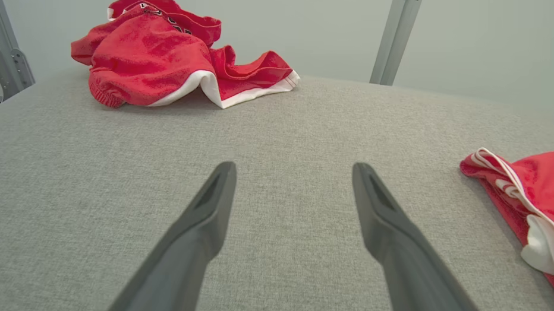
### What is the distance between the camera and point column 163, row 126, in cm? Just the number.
30.3

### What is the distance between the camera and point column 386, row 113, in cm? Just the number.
37.2

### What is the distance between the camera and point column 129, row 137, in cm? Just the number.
28.5

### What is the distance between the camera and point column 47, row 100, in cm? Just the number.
34.4

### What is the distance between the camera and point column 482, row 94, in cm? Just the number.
81.9

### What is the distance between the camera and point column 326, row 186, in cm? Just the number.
25.3

